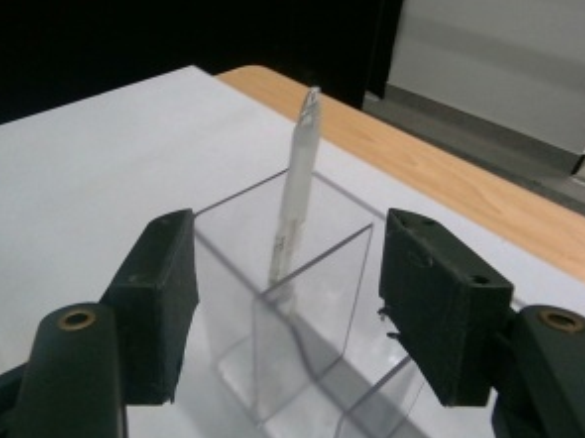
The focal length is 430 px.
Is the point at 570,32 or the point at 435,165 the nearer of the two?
the point at 435,165

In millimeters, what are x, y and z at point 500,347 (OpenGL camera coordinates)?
(34, -21, -74)

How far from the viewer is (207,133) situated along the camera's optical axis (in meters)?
0.404

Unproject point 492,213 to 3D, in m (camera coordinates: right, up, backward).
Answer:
(0.161, 0.005, -0.366)

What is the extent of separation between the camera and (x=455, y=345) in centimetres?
7.8

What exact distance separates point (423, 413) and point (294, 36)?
3.599ft

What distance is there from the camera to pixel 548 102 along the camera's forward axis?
4.867 ft

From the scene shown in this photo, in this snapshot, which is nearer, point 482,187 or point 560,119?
point 482,187

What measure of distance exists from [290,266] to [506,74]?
160.4 centimetres

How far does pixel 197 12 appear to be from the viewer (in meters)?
0.814

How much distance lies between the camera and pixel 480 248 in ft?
0.998

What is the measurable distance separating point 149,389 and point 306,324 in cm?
12.0

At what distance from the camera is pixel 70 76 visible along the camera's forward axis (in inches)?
26.36

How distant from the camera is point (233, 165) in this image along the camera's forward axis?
366mm

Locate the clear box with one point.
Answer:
(308, 280)

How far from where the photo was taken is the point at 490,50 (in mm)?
1526

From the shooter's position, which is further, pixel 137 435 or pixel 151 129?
pixel 151 129

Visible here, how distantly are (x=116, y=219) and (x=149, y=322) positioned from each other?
26.2cm
